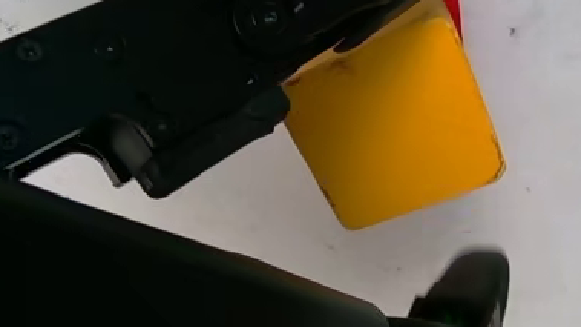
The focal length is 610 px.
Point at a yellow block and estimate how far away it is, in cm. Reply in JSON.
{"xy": [397, 120], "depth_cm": 14.9}
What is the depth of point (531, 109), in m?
0.254
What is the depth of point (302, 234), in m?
0.294
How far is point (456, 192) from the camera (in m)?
0.159
